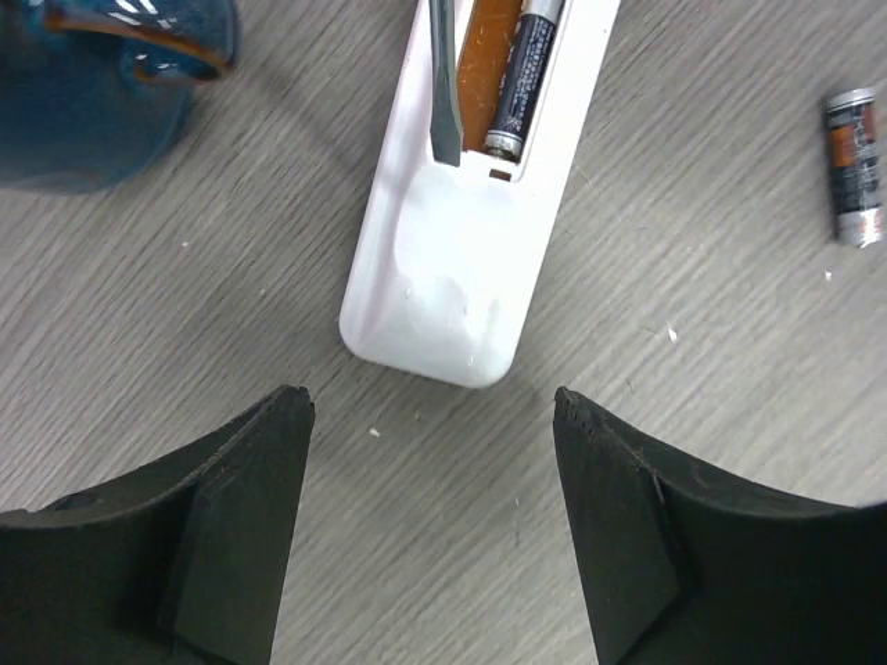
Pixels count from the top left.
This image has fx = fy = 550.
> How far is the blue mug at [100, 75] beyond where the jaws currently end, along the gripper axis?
0.8 inches
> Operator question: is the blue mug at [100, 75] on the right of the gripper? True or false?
false
